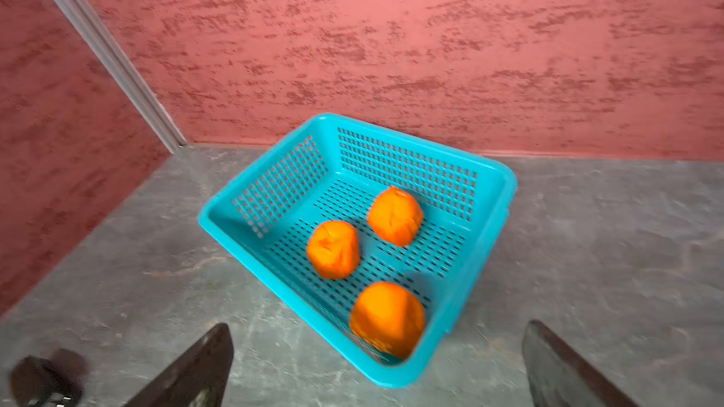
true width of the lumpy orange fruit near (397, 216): 7.1 cm
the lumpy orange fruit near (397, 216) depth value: 40.2 cm
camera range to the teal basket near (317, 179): 54.8 cm
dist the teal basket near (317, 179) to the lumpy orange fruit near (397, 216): 20.3 cm
